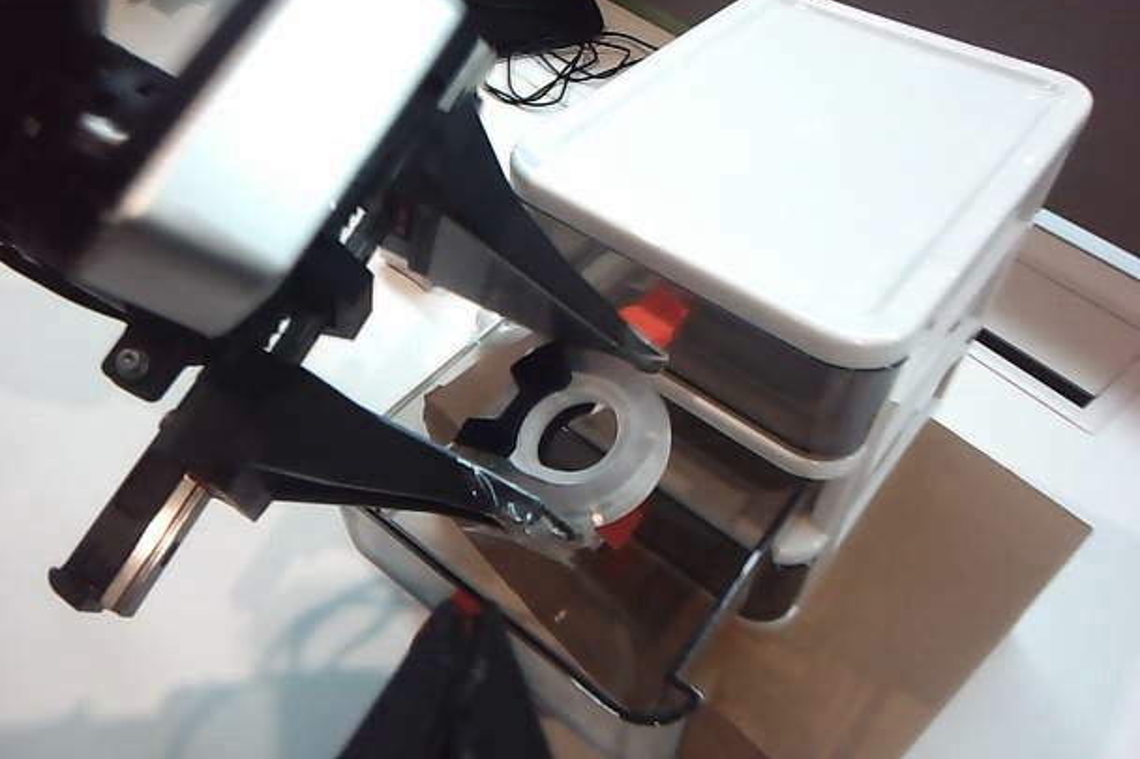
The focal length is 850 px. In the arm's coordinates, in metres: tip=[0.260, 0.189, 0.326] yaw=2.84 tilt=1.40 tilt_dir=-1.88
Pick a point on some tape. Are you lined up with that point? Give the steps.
Tape: pixel (591, 443)
Going straight down, the gripper lands: below the image
Offset right in the image ~ 0.021 m
Offset up in the image ~ 0.099 m
Image right, in the arm's axes = (cos(yaw), sin(yaw)) = (cos(2.84), sin(2.84)) = (-0.955, 0.297)
Image up, in the arm's axes = (-sin(yaw), cos(yaw)) = (-0.297, -0.955)
Move = offset right * image right + offset up * image up = 0.021 * (-0.955, 0.297) + 0.099 * (-0.297, -0.955) = (-0.049, -0.088) m
Goal = tip + move = (0.260, 0.189) + (-0.049, -0.088) = (0.211, 0.101) m
Distance to move = sqrt((-0.049)**2 + (-0.088)**2) = 0.101 m
Lined up (within 0.02 m)? 0.101 >= 0.02, so no
